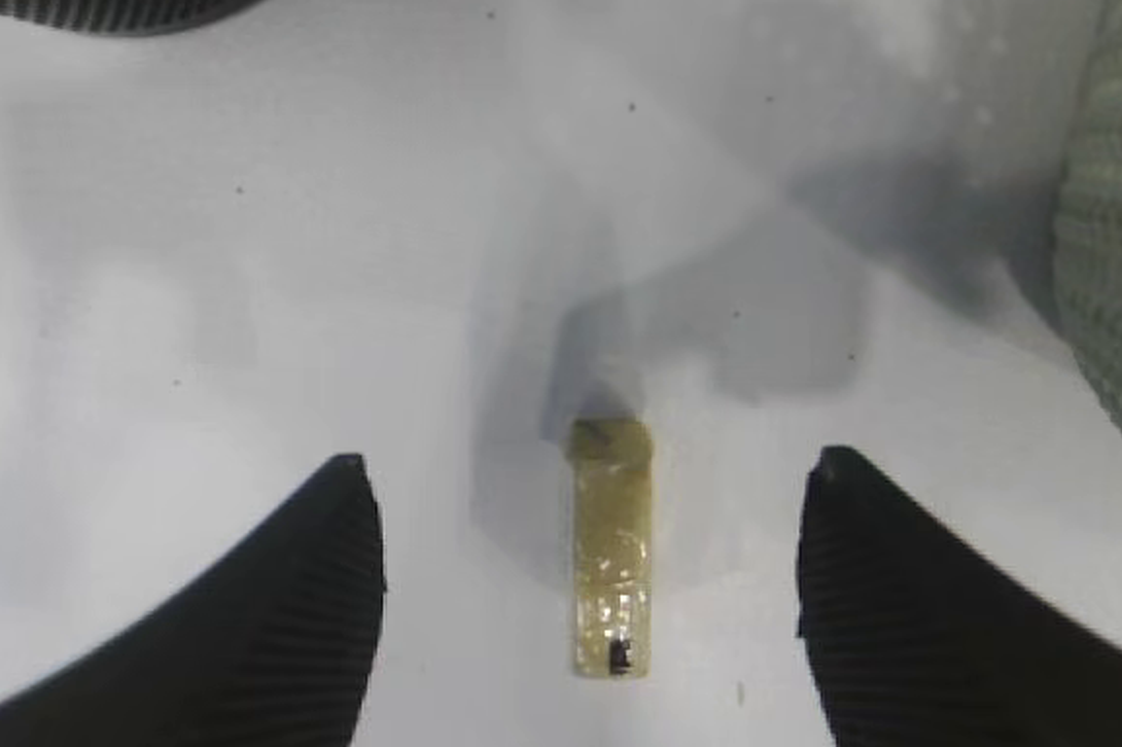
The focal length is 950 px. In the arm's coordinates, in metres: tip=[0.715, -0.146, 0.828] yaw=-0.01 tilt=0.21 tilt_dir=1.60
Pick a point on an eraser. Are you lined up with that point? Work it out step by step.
Eraser: at (613, 549)
Going straight down, the gripper lands at: (582, 406)
Offset right in the picture ≈ 0.004 m
Offset up in the picture ≈ -0.016 m
Picture right, in the arm's axes = (cos(yaw), sin(yaw)) = (cos(-0.01), sin(-0.01)) = (1.000, -0.010)
Picture up, in the arm's axes = (-sin(yaw), cos(yaw)) = (0.010, 1.000)
Move = offset right * picture right + offset up * picture up = 0.004 * (1.000, -0.010) + (-0.016) * (0.010, 1.000) = (0.004, -0.016) m
Goal = tip + move = (0.715, -0.146) + (0.004, -0.016) = (0.719, -0.162) m
Distance to move = sqrt(0.004^2 + (-0.016)^2) = 0.016 m
Lined up (within 0.02 m)? 0.016 < 0.02, so yes
